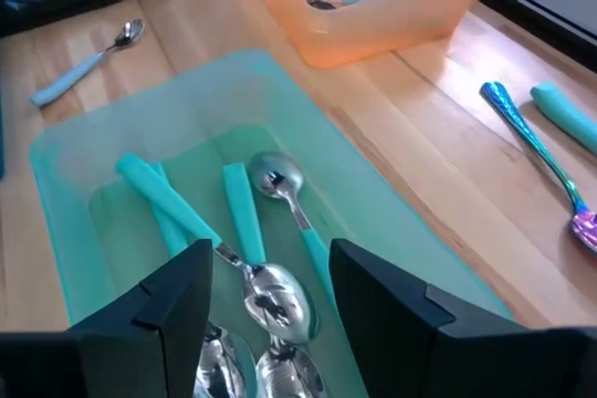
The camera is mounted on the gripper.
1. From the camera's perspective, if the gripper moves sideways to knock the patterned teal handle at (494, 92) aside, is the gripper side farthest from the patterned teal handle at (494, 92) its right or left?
left
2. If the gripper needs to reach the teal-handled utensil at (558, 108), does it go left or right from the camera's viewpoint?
right
